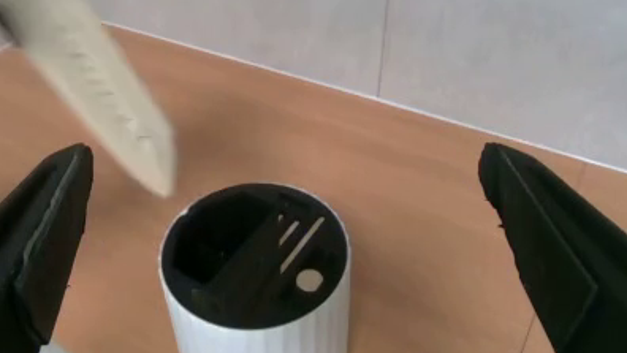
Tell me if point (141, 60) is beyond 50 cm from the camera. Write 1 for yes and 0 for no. 1
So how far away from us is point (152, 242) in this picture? 62.2 cm
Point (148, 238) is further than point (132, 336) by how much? 10.7 cm
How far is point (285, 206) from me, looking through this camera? 47.5 cm
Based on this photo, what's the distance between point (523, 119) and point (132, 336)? 55.5 cm
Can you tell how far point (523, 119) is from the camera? 71.4 cm
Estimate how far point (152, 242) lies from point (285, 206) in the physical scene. 23.3 cm
